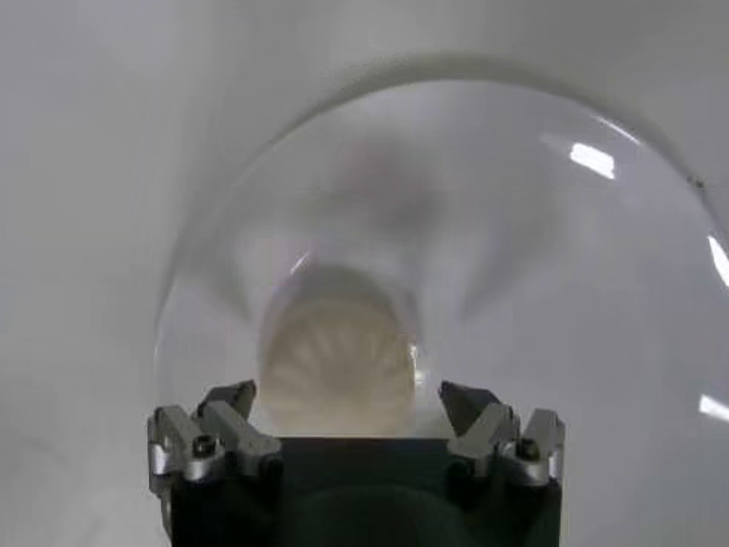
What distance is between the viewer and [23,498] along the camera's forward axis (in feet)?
0.841

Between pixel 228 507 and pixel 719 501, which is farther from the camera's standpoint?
pixel 719 501

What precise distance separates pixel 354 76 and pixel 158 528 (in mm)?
274

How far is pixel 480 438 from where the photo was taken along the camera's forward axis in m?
0.162

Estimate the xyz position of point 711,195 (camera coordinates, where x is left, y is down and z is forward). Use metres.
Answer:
(-0.195, -0.044, 0.291)

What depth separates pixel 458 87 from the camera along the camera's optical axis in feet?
0.808

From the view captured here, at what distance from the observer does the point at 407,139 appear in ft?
0.823

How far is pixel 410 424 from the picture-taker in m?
0.280

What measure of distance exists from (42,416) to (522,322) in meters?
0.272

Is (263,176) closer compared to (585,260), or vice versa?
(263,176)

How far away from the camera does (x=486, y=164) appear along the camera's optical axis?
0.849 ft

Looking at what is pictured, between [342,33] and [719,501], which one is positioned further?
[719,501]

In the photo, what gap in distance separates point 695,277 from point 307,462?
0.228m

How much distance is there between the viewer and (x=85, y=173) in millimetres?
254

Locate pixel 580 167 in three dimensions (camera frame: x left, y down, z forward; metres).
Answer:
(-0.110, -0.054, 0.258)

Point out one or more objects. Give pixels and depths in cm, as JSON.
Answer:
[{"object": "baozi", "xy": [339, 362], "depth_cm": 26.8}]

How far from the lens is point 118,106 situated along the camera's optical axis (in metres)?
0.254

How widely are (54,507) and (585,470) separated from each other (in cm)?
30.1
